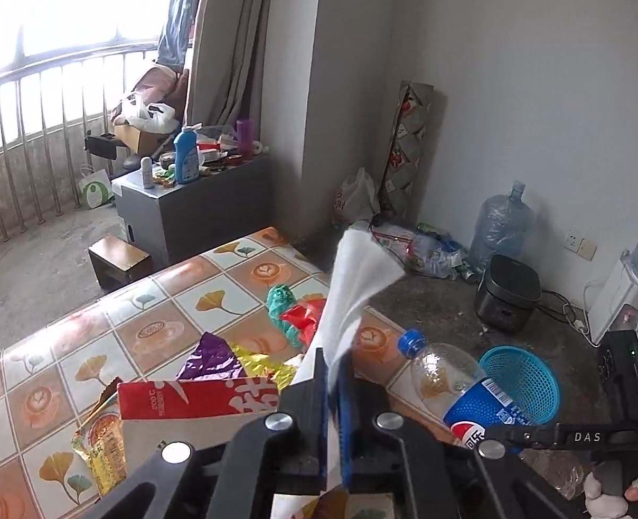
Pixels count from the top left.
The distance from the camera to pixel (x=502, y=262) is 45.7 in.
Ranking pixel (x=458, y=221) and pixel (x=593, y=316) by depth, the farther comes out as pixel (x=458, y=221).
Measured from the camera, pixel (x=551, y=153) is 45.7 in away.
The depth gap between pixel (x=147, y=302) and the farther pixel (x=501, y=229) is 32.6 in.
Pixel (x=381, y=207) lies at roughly 66.8 in from the camera.
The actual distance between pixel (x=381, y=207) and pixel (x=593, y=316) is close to 49.7 in.
